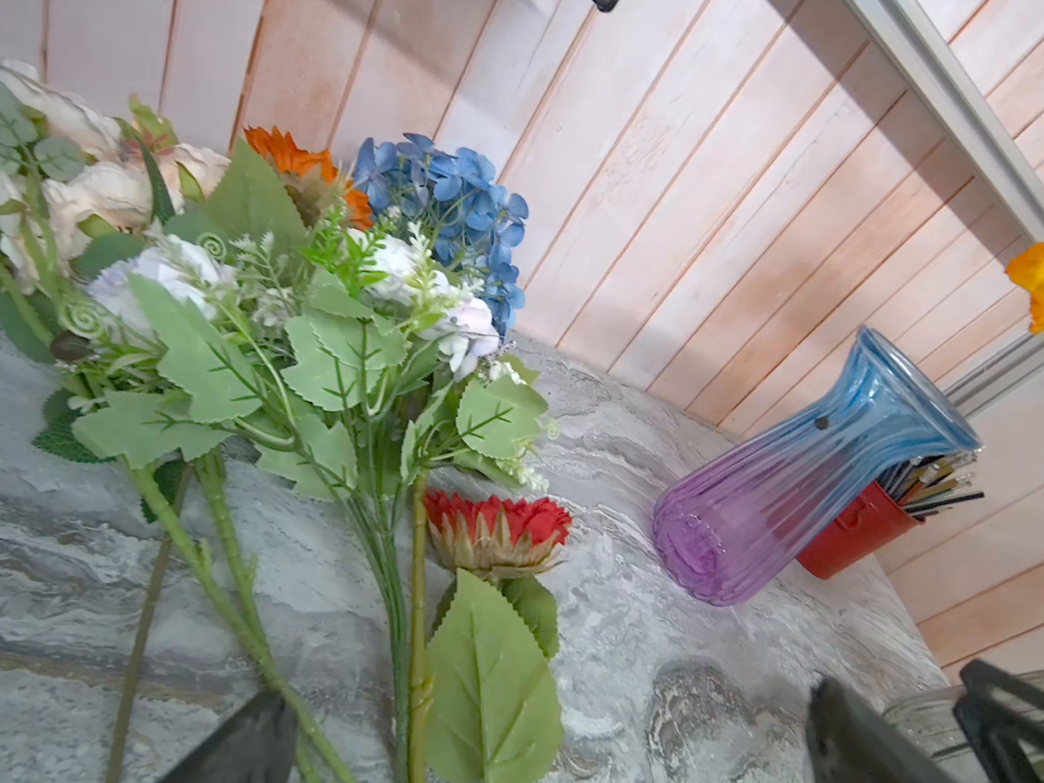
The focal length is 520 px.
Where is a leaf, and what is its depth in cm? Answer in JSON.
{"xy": [496, 707], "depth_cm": 25.1}
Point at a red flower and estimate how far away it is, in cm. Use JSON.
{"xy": [481, 542], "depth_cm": 27.6}
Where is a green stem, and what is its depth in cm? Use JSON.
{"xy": [164, 548], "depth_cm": 22.4}
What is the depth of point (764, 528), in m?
0.38
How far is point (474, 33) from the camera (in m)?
0.41
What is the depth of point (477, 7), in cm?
39.6
